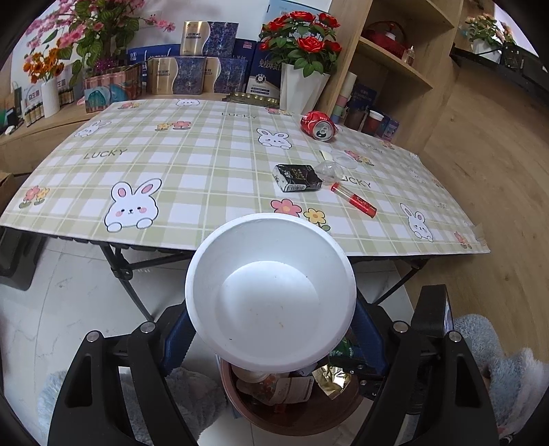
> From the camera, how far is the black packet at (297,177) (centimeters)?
Estimated at 30.2 centimeters.
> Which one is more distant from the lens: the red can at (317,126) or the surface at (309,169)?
The red can at (317,126) is deeper.
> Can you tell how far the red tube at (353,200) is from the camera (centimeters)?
The camera is 31.6 centimeters from the red tube at (353,200).
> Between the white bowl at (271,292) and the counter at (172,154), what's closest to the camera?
Should be the white bowl.
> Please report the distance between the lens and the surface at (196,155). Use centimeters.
I'd say 31.3 centimeters.
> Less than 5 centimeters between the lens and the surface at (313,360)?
No.
